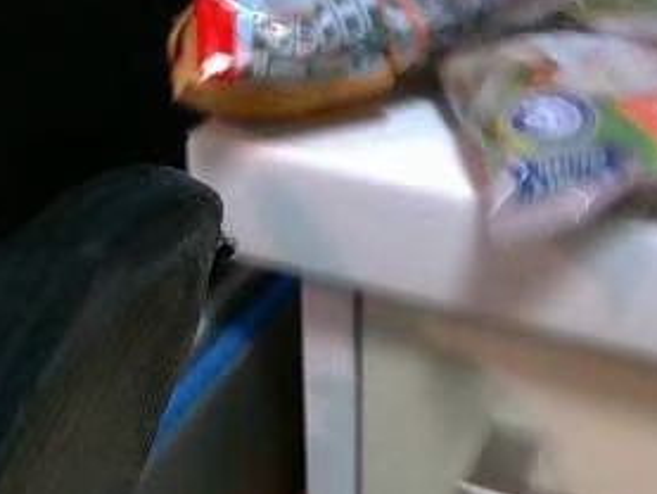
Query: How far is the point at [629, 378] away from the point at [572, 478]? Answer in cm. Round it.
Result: 4
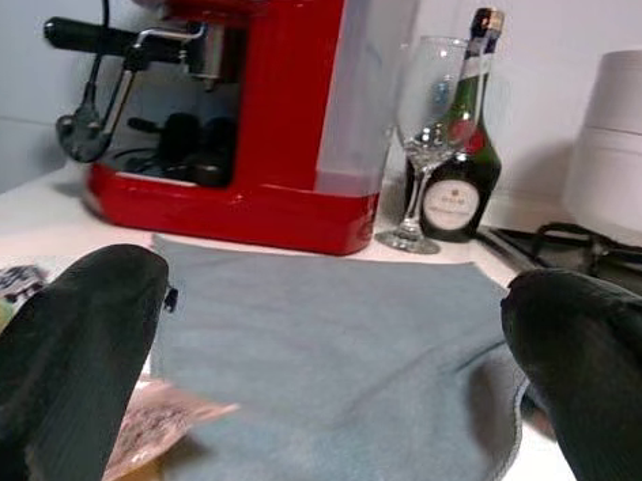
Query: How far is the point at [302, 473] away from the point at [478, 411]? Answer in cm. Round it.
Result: 9
